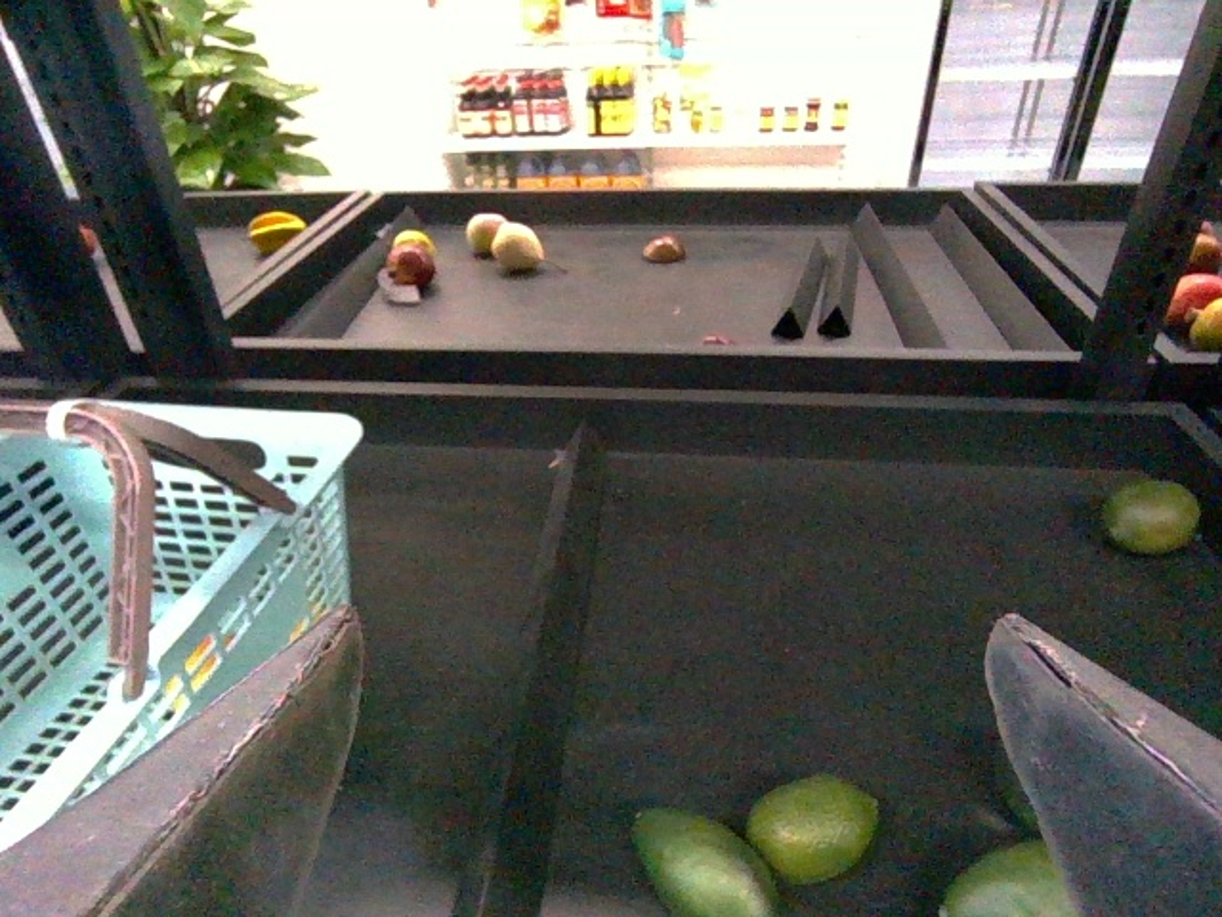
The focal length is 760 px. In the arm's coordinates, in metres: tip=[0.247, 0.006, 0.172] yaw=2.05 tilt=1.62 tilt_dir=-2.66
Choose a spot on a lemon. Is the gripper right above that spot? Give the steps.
Lemon: pixel (812, 826)
Going straight down, the gripper lands: below the image
Gap right in the image ≈ 0.099 m
Gap up in the image ≈ 0.223 m
Image right, in the arm's axes = (cos(yaw), sin(yaw)) = (cos(2.05), sin(2.05)) = (-0.461, 0.887)
Image up, in the arm's axes = (-sin(yaw), cos(yaw)) = (-0.887, -0.461)
Move = gap right * image right + gap up * image up = 0.099 * (-0.461, 0.887) + 0.223 * (-0.887, -0.461) = (-0.243, -0.015) m
New position = tip + move = (0.247, 0.006) + (-0.243, -0.015) = (0.004, -0.009) m
Distance to move = sqrt((-0.243)^2 + (-0.015)^2) = 0.243 m
Lined up (within 0.02 m)? 0.243 >= 0.02, so no
